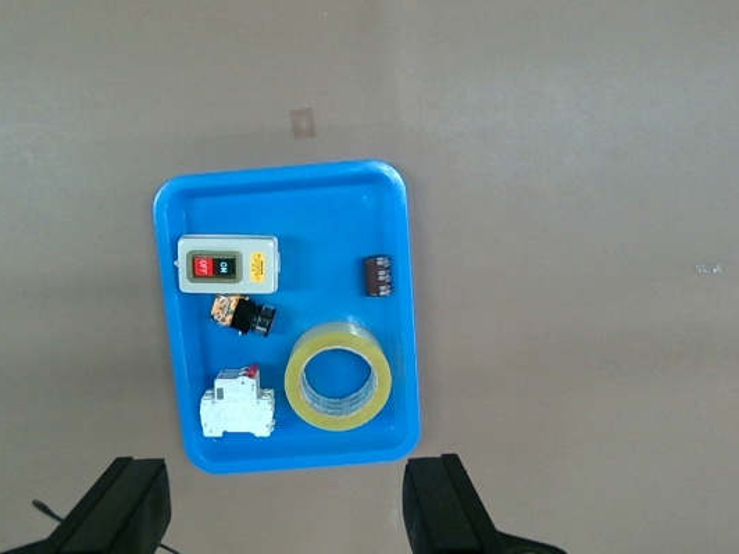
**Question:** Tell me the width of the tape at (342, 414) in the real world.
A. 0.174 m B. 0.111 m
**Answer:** B

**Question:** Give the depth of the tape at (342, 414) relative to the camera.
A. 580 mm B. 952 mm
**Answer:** A

